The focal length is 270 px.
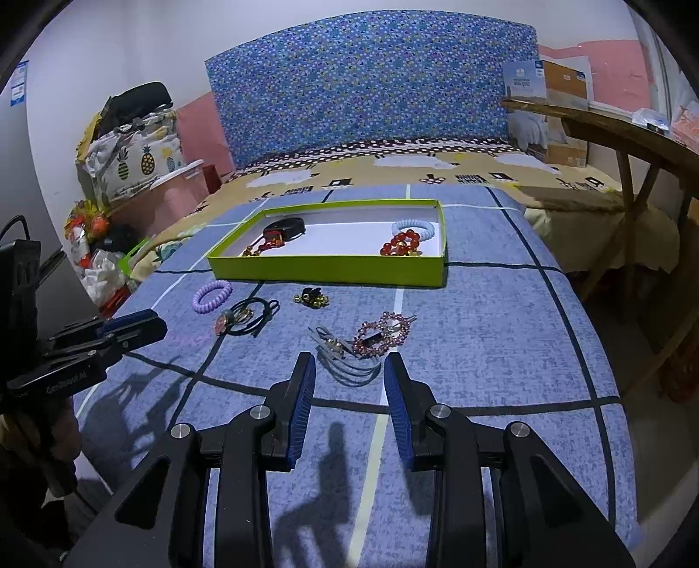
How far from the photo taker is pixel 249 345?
223 millimetres

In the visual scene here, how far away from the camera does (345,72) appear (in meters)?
1.087

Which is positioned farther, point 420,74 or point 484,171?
point 420,74

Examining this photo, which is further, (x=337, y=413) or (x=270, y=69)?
(x=270, y=69)

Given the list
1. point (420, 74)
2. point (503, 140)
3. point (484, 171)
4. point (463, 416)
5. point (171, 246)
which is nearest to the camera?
point (463, 416)

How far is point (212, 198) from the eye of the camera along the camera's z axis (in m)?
1.030

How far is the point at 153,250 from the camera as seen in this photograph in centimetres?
74.0

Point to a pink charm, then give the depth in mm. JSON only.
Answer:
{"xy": [221, 324], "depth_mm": 237}

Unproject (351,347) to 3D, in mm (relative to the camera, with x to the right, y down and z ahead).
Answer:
(3, 41, 202)

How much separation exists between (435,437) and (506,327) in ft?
0.530

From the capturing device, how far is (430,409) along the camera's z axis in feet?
0.254

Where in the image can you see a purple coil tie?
(212,296)

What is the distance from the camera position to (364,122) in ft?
4.172

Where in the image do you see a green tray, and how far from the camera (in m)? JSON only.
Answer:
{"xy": [327, 266], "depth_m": 0.263}

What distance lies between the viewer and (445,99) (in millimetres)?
1113

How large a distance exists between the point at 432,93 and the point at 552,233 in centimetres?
110.1

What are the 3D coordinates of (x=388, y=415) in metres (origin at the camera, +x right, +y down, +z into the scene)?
(0.025, 0.077, 0.155)

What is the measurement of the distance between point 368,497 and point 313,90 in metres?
1.629

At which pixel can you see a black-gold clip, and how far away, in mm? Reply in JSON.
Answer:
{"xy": [311, 297], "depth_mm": 250}

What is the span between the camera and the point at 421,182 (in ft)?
2.394
